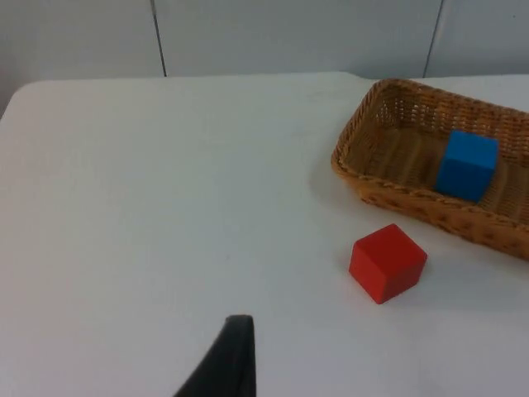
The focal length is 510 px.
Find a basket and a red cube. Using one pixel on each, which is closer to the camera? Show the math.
Basket: pixel (364, 181), depth ≈ 52.6 cm
Red cube: pixel (388, 263), depth ≈ 46.4 cm
Comparison: 46.4 < 52.6
Closer to the camera: red cube
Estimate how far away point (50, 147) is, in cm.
65.4
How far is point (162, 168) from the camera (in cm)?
62.7
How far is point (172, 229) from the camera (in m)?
0.56
